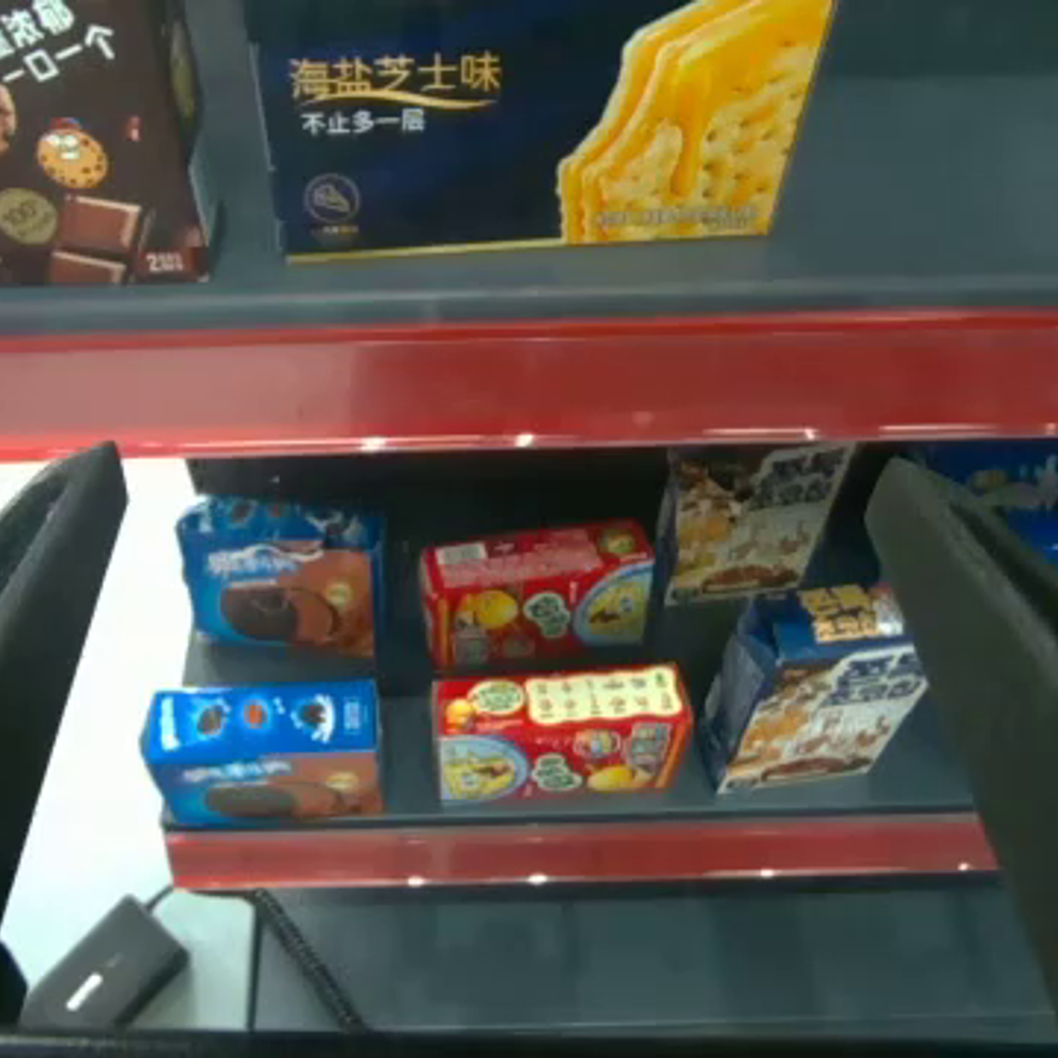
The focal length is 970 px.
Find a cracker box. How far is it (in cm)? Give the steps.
Position in the image: (559, 733)
Edge pixels: (440, 743), (689, 725)
Apparent size = sqrt((689 - 440)**2 + (743 - 725)**2) = 250 px
Physical size ~ 14.2 cm
Distance = focal length * physical size / apparent size = 970 * 14.2 / 250 = 55.1 cm
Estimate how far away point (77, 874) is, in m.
1.00
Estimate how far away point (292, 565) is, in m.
0.57
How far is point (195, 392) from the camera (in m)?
0.28
